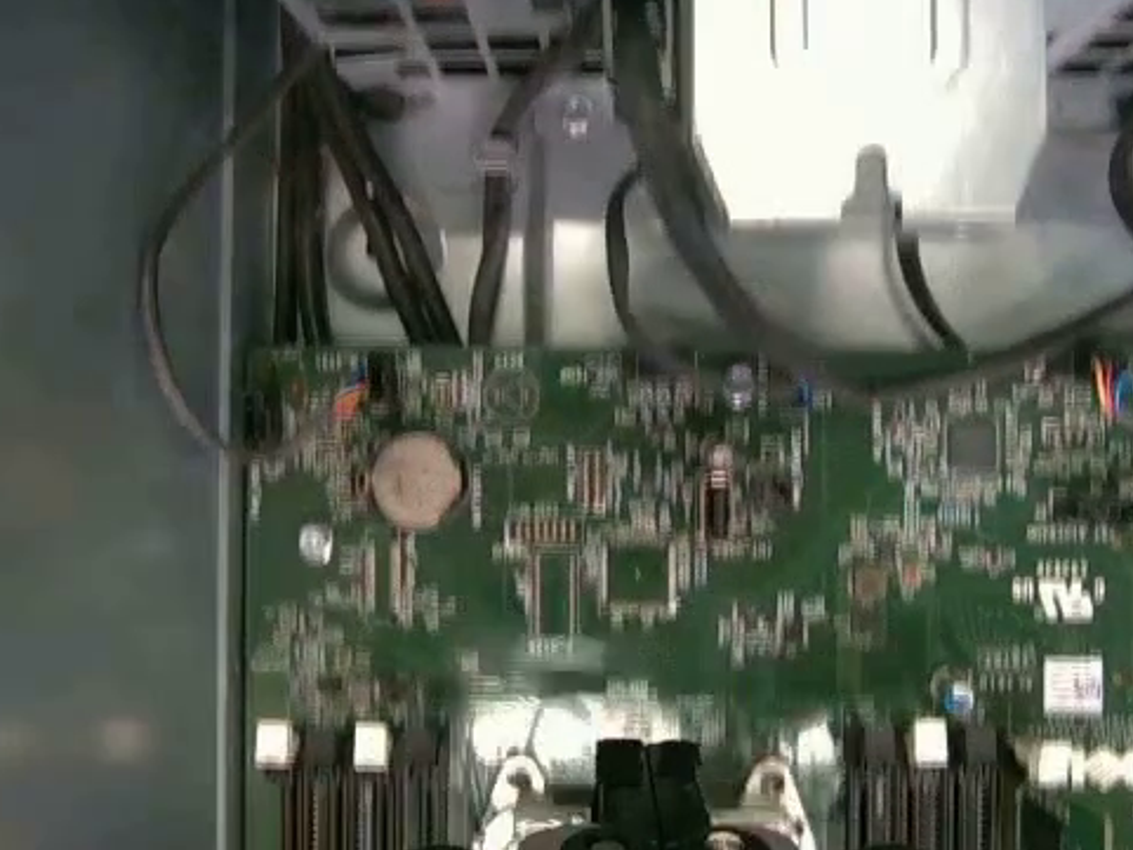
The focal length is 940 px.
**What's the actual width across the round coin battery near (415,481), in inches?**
0.8 in

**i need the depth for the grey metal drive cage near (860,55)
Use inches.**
5.0 in

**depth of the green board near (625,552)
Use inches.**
8.2 in

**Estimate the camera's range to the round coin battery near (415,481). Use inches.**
8.0 in

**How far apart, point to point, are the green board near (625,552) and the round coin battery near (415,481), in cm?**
4.9 cm

